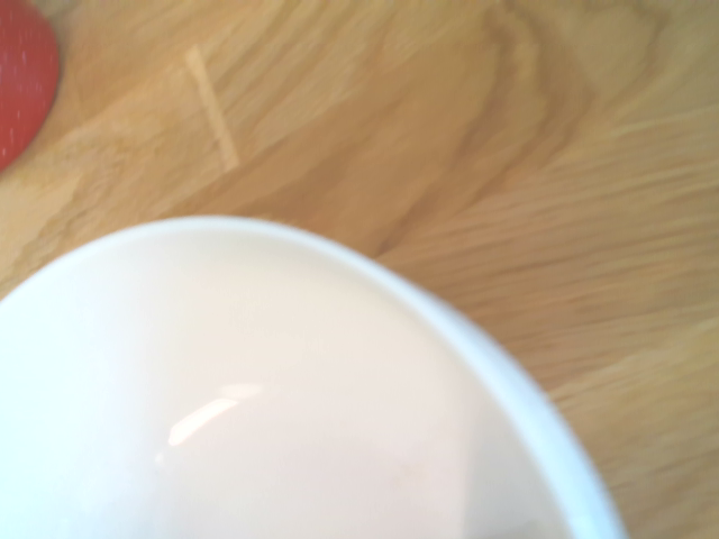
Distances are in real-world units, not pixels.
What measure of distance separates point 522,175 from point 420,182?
0.027 meters

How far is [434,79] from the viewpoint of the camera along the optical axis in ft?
0.615

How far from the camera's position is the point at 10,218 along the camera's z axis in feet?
0.799

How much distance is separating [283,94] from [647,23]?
0.102 meters

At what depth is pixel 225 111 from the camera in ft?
0.707

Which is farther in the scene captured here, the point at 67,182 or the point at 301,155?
the point at 67,182

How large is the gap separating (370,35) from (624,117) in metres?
0.077

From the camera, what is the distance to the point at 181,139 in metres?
0.220

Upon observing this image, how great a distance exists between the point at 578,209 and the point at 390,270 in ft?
0.160

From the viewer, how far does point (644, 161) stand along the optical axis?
160 mm

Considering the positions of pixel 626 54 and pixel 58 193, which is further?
pixel 58 193

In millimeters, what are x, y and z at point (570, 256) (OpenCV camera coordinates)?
(49, -2, 161)

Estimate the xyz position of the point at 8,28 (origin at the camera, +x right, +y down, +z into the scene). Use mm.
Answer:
(-118, -79, 230)

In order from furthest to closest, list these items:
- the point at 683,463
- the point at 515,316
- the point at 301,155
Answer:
1. the point at 301,155
2. the point at 515,316
3. the point at 683,463

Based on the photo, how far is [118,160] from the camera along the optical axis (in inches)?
9.03

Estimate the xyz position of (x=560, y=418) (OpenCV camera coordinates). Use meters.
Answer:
(0.044, 0.034, 0.153)

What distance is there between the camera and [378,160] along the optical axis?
0.188 m

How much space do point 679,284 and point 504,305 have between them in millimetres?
38

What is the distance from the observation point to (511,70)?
179 mm

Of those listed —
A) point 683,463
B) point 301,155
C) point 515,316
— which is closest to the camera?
point 683,463

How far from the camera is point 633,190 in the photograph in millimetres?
159

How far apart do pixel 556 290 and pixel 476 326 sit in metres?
0.021

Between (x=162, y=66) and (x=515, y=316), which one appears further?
(x=162, y=66)
